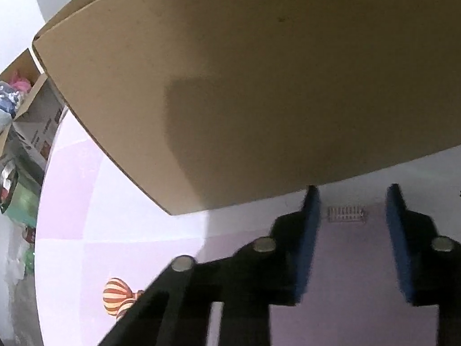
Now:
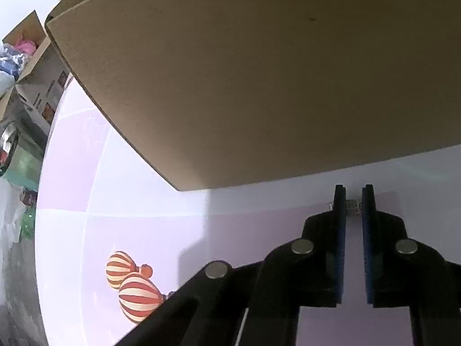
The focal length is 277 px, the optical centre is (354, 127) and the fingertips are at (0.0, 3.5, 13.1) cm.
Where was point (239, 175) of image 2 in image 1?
[231, 193]
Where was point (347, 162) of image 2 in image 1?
[344, 172]
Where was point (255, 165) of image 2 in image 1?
[247, 181]
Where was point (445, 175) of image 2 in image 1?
[442, 178]
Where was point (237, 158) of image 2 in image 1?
[226, 175]
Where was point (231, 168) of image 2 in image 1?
[222, 186]
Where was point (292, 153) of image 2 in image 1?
[282, 166]
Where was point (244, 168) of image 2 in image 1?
[235, 185]
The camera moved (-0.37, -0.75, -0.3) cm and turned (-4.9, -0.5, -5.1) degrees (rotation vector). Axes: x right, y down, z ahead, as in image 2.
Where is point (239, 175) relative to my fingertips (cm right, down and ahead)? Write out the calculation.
Same point in image 1: (231, 193)
Lens distortion: too large to triangulate
Depth ≈ 12.8 cm
Right of the camera ≈ -5.7 cm
Down from the camera ≈ 2.4 cm
Offset = (right, down, depth) - fingertips = (-5.7, 2.4, 12.8) - (0.0, 3.5, 13.1) = (-5.7, -1.1, -0.3) cm
Between the fingers? no
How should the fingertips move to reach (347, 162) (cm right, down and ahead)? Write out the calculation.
Same point in image 1: (344, 172)
Lens distortion: small
Corrected for the turn = (344, 172) rotated by (4.9, 0.5, 5.1) degrees = (344, 147)
Disparity in y = 147 - 162 = -15 px
Pixels from centre = 147 - 127 = 20 px
Depth = (focal length × move down - pixels from centre × move ahead) / disparity = (277 × (-0.75) - 20 × (-0.3)) / (-15) = (-207.75 - (-6)) / (-15) = -201.75 / (-15) = 13.4 cm
Right of the camera = (x - centre x) × depth / focal length = (347 - 354) × 13.4 / 277 = -0.3 cm
Down from the camera = (y - centre y) × depth / focal length = (162 - 127) × 13.4 / 277 = 1.7 cm
Offset = (right, down, depth) - fingertips = (-0.3, 1.7, 13.4) - (0.0, 3.5, 13.1) = (-0.3, -1.8, 0.3) cm
Between the fingers? maybe
